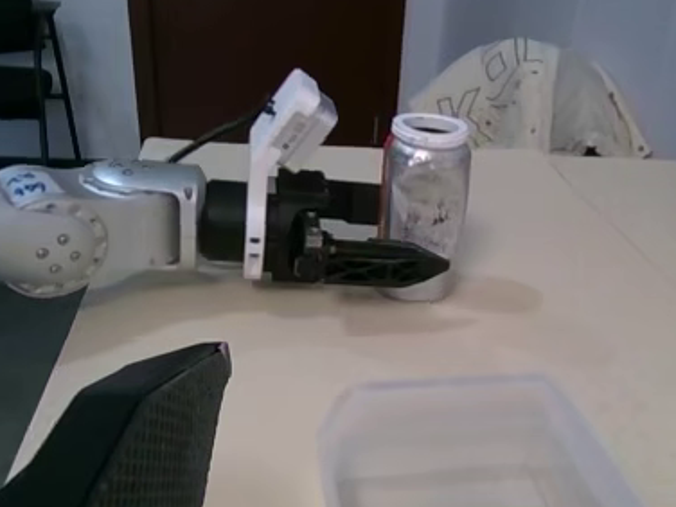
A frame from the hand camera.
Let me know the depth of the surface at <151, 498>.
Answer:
The depth is 7.4 centimeters.
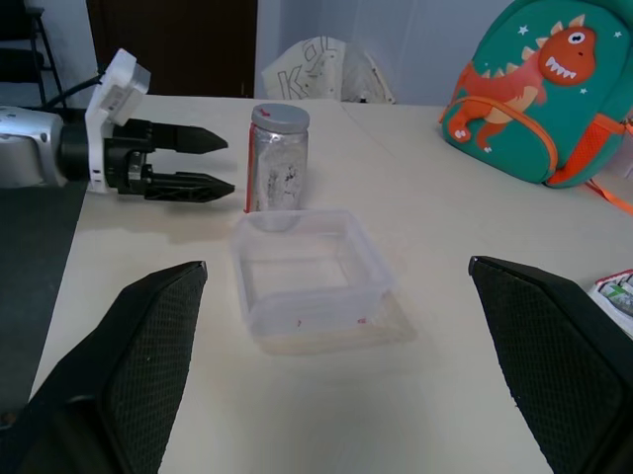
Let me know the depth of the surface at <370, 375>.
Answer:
The depth is 25.7 centimeters.
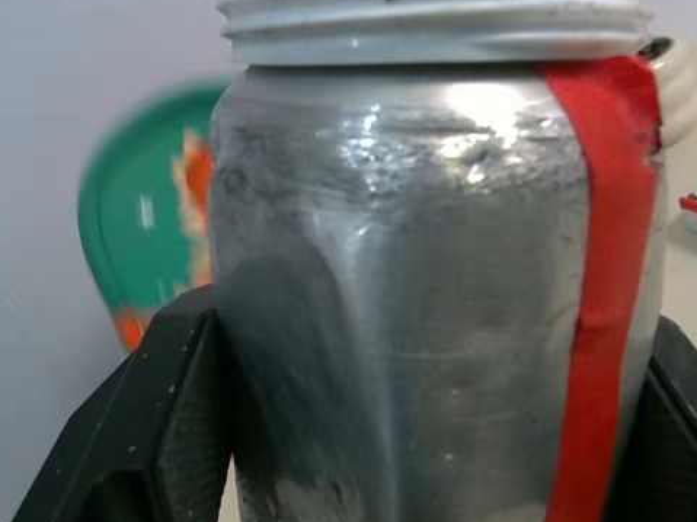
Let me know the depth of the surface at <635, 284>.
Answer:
The depth is 6.0 centimeters.
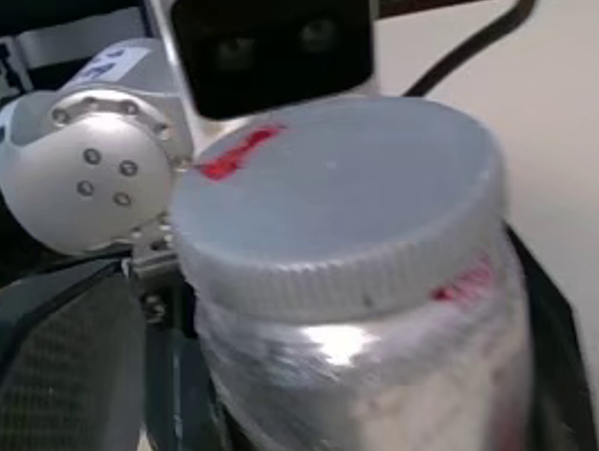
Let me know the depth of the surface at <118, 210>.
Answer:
The depth is 28.6 centimeters.
